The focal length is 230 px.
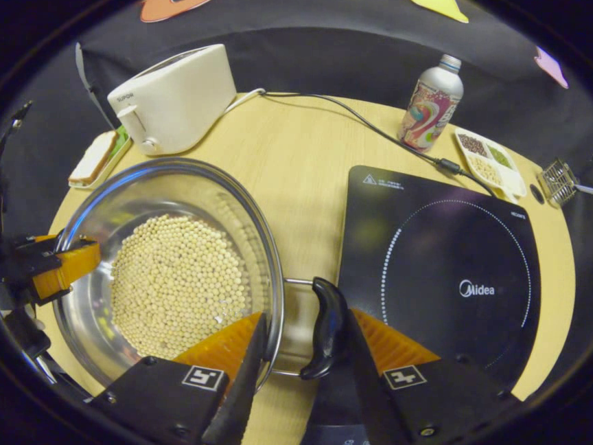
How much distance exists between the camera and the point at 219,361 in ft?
0.256

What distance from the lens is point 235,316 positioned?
0.177m

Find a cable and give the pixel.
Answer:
[369, 127]

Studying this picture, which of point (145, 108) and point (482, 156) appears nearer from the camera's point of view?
point (145, 108)

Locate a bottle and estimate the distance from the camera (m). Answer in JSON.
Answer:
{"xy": [429, 103], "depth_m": 0.219}

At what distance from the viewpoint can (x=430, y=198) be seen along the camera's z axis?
201mm

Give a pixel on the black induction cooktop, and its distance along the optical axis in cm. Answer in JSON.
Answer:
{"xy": [445, 254], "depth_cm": 16.9}

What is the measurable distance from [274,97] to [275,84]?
79 mm

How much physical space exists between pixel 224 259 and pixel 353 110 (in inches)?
13.90

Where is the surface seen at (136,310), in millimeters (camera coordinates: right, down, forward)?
(-174, 103, 173)

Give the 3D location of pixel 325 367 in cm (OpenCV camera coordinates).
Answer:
(1.8, 10.3, 11.0)

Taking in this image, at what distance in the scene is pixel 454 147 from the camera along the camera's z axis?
312mm

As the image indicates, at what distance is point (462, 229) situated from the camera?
0.181m

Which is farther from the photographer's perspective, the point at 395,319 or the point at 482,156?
the point at 482,156

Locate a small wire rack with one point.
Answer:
(558,182)

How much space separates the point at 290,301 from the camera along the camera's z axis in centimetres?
19.7

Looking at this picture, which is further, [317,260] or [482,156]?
[482,156]

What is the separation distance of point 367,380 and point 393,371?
17 mm

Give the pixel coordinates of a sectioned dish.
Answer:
[489, 161]

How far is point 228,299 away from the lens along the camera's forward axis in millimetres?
185

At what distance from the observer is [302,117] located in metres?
0.355

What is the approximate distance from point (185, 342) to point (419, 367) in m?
0.190
